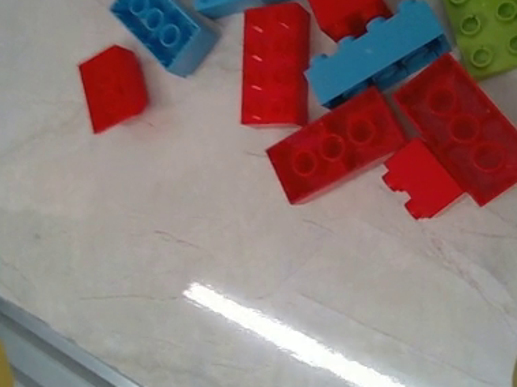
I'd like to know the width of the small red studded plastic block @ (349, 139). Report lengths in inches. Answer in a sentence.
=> The small red studded plastic block @ (349, 139) has a width of 1.3 inches.
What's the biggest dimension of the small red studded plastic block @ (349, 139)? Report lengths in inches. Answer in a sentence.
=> The overall length of the small red studded plastic block @ (349, 139) works out to 2.5 inches.
